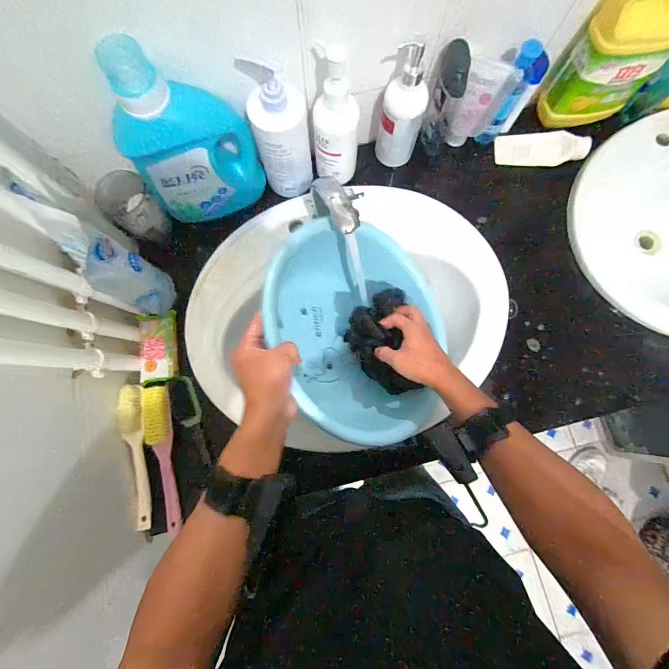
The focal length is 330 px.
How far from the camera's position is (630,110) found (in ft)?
1.94

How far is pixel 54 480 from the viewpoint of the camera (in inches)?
15.25

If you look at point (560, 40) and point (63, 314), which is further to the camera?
point (560, 40)

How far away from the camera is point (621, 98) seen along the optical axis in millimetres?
563

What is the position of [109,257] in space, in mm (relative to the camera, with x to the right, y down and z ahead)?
(-300, -102, 438)

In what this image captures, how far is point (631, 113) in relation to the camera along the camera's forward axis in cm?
59.9

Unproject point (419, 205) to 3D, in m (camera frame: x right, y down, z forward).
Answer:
(0.155, -0.236, 0.601)

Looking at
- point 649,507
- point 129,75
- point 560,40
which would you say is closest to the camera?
point 129,75

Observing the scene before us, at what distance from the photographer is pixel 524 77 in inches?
19.85

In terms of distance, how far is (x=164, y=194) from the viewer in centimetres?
50.9

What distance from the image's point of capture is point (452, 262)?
23.27 inches

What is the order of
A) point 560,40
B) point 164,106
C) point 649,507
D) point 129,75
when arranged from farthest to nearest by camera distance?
point 649,507
point 560,40
point 164,106
point 129,75

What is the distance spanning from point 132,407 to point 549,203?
0.82 m

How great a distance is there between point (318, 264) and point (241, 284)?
137 millimetres

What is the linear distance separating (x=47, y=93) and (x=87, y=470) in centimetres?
53.3

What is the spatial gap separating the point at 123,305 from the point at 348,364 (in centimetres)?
36.6

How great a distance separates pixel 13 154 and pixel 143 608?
50.8 centimetres

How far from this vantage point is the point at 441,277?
592 mm

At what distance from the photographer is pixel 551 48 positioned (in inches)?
20.67

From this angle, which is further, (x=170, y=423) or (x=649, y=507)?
(x=649, y=507)

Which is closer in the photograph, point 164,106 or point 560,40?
point 164,106

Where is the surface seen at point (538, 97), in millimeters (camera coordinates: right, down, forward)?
(370, -431, 597)

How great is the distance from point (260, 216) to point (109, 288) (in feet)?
0.86
